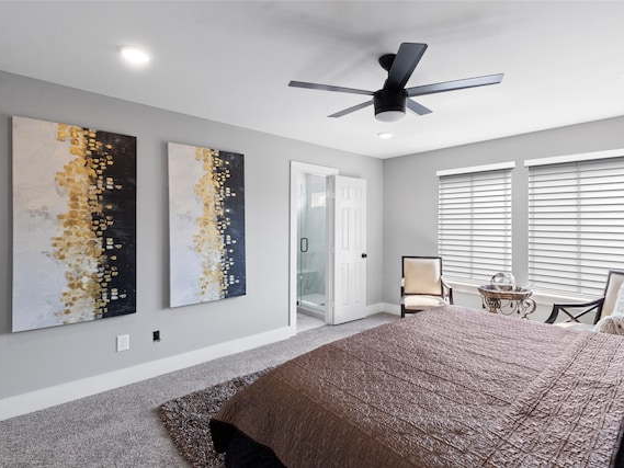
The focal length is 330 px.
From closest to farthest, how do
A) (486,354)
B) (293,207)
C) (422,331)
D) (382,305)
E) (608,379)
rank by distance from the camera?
(608,379) → (486,354) → (422,331) → (293,207) → (382,305)

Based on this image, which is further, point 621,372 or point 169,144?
point 169,144

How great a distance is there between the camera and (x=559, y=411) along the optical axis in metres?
1.17

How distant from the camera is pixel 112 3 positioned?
1720mm

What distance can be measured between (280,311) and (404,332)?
7.50ft

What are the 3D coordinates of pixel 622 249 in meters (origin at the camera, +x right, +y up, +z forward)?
(3.11, -0.15, 3.18)

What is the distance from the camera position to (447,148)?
178 inches

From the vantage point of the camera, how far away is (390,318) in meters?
5.00

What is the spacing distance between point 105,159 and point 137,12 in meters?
1.42

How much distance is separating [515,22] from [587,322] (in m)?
3.13

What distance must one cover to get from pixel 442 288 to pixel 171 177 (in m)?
3.41

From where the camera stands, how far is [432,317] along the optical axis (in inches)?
94.3

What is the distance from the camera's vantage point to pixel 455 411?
3.88ft

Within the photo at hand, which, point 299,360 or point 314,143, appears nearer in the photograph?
point 299,360

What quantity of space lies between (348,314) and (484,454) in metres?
3.91

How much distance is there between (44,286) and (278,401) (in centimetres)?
219

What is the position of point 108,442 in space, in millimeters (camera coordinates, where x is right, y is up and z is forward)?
(-1306, -1340, 2196)

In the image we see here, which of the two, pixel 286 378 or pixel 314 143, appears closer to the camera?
pixel 286 378

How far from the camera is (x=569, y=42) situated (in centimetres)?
194

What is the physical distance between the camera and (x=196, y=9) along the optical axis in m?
1.74

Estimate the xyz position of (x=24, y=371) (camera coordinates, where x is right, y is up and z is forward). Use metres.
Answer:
(-2.11, -1.01, 2.55)

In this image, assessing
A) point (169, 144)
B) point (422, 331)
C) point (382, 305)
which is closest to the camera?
point (422, 331)

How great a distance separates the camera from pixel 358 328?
452cm
